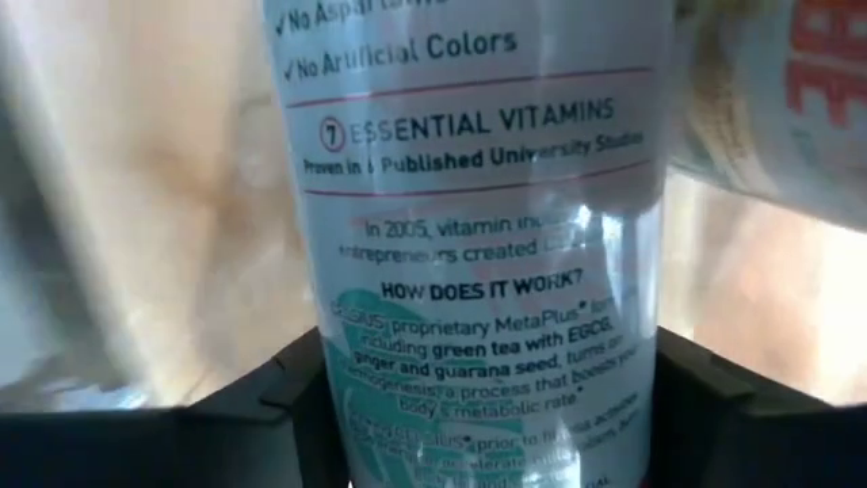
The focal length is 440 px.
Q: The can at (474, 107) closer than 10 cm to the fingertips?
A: yep
